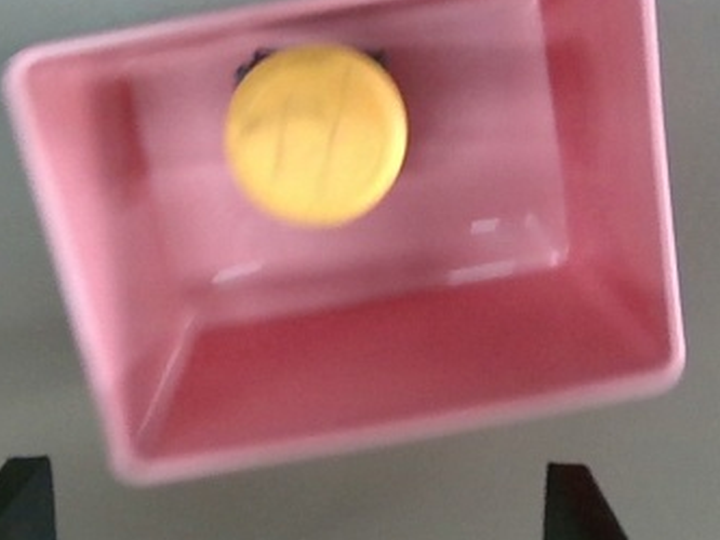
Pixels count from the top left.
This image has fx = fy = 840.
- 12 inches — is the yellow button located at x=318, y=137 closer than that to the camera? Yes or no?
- yes
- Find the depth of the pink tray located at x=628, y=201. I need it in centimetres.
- 22.1 centimetres
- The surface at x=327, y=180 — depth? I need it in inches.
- 6.9 inches
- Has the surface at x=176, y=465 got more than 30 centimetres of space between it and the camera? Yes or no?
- no
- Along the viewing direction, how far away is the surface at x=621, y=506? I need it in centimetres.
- 30.7 centimetres
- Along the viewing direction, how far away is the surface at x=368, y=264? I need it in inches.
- 10.7 inches
